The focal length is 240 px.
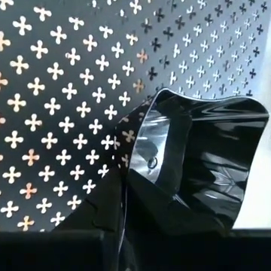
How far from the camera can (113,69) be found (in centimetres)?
12.5

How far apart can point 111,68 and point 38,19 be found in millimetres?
42

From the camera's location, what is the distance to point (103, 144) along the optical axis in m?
0.128

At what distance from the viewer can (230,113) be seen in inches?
5.87

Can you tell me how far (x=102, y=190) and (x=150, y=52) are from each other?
3.47 inches

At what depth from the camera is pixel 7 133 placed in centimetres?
9.8

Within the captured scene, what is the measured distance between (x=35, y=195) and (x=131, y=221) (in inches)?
2.00

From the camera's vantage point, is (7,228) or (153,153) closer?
(7,228)

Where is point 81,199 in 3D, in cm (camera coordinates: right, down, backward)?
(-2.8, 3.4, -12.5)

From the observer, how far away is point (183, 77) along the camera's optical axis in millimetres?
156

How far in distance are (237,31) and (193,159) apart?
0.096 meters

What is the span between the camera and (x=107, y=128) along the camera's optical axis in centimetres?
12.8

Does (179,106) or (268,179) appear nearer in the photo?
(179,106)

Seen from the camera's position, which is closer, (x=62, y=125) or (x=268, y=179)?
(x=62, y=125)

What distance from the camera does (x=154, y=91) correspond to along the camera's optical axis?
5.68 inches

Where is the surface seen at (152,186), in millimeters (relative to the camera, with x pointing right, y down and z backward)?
(6, 18, -87)

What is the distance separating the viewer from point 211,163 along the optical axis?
0.537 ft

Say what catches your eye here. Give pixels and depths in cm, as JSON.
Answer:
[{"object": "mini shaped plate", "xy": [209, 166], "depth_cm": 16.4}]
